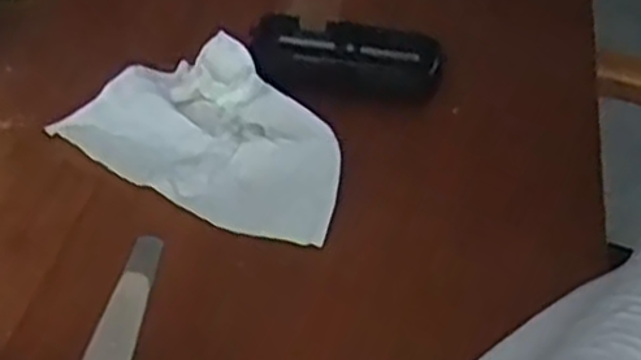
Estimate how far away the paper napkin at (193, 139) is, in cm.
45.0
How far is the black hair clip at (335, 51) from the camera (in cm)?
53.3
